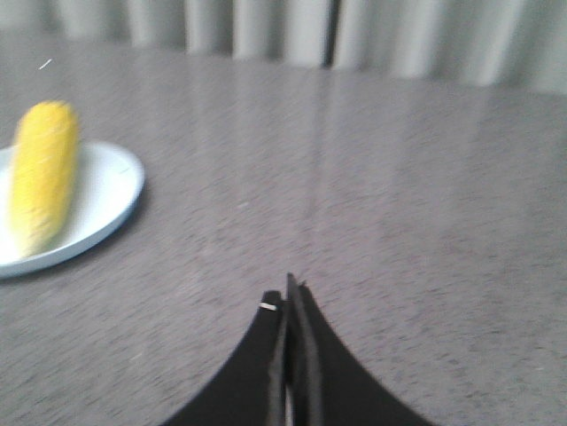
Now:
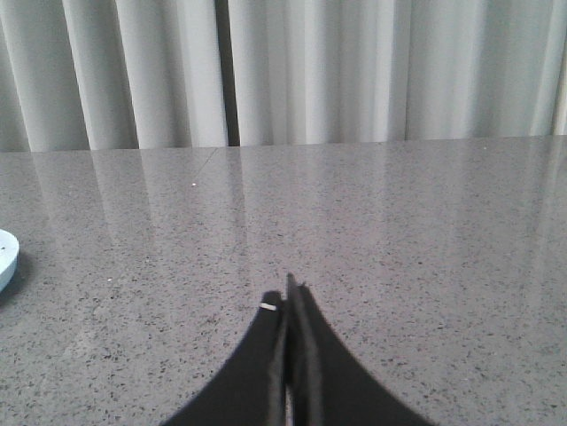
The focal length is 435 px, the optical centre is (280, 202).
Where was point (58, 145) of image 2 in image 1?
[159, 44]
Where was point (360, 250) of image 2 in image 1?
[436, 231]
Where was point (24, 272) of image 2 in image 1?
[142, 198]
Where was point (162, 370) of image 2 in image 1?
hidden
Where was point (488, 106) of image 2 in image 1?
out of view
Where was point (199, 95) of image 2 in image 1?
[300, 10]
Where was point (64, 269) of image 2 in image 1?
[173, 201]
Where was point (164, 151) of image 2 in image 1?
[257, 66]
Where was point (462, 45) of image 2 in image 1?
out of view
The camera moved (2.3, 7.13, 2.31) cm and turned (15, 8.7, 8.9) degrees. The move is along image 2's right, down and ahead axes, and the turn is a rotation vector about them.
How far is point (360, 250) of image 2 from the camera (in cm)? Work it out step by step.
In image 1: (436, 231)
Lens distortion: small
Corrected for the turn = (436, 231) rotated by (-15, -8.7, -8.9) degrees = (381, 326)
Shift in y = 326 - 250 = 76 px
Pixels from centre = 326 - 202 = 124 px
Depth = (focal length * move down - pixels from centre * move ahead) / shift = (435 * 7.13 - 124 * 2.31) / 76 = (3101.55 - 286.44) / 76 = 2815.11 / 76 = 37.0 cm
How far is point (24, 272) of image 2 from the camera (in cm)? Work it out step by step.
In image 1: (142, 198)
Lens distortion: small
Corrected for the turn = (142, 198) rotated by (-15, -8.7, -8.9) degrees = (68, 347)
Shift in y = 347 - 272 = 75 px
Pixels from centre = 347 - 202 = 145 px
Depth = (focal length * move down - pixels from centre * move ahead) / shift = (435 * 7.13 - 145 * 2.31) / 75 = (3101.55 - 334.95) / 75 = 2766.6 / 75 = 36.9 cm
